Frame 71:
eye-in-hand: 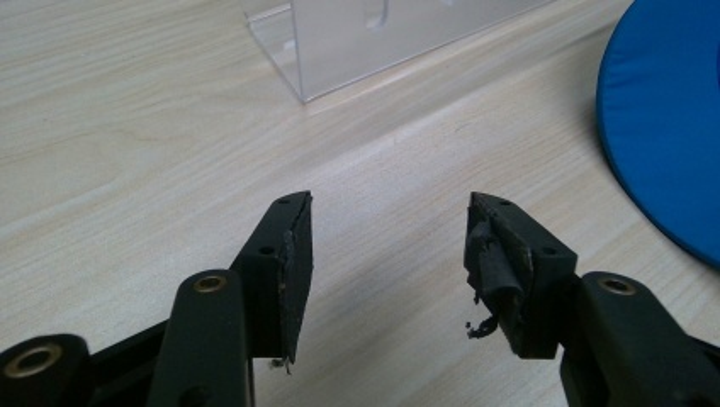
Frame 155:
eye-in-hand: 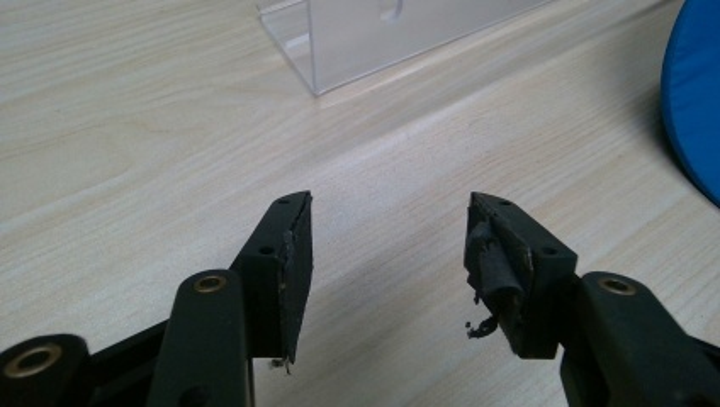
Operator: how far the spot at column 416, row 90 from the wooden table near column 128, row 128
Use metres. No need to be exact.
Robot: Roughly 0.13m
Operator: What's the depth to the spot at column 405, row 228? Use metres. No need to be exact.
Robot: Roughly 0.14m
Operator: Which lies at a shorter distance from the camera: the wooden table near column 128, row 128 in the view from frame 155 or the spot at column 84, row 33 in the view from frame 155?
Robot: The wooden table near column 128, row 128 in the view from frame 155
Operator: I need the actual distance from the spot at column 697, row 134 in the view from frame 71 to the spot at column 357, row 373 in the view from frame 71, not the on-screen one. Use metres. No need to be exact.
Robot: Roughly 0.18m
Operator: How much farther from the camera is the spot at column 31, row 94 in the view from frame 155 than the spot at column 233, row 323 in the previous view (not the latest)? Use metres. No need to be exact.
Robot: 0.11m
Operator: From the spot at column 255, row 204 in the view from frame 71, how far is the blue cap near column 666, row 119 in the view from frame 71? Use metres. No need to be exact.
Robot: Roughly 0.18m
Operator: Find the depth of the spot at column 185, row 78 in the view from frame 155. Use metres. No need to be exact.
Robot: Roughly 0.17m
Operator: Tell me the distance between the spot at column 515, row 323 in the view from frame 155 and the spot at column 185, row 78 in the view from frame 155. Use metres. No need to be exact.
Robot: Roughly 0.17m
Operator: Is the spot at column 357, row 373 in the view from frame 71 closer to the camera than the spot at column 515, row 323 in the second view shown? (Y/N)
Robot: N
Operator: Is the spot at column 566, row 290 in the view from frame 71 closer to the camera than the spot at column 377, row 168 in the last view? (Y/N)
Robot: Y
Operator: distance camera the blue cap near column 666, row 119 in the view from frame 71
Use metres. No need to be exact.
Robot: Roughly 0.16m
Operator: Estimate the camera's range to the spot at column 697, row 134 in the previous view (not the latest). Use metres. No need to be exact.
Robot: Roughly 0.16m
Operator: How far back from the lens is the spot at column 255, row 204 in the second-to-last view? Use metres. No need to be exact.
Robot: Roughly 0.15m
